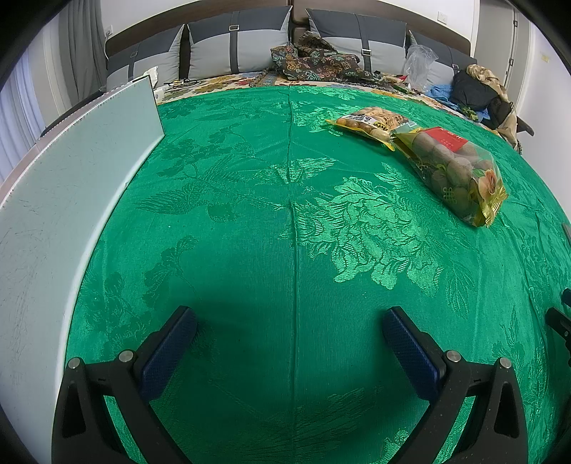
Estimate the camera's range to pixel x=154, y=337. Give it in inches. 2.9 in
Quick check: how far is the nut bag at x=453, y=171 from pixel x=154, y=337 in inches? 9.2 in
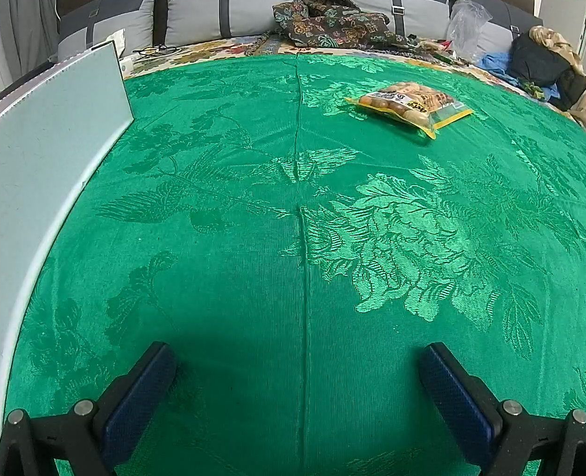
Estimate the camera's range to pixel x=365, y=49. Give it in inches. 28.8 in
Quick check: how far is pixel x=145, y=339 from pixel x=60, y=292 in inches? 2.9 in
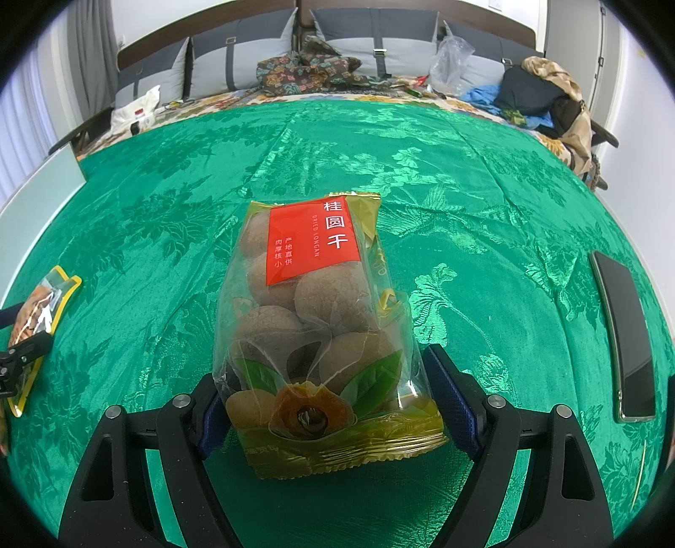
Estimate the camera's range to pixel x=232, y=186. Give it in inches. 8.5 in
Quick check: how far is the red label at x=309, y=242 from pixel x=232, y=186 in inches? 6.5 in
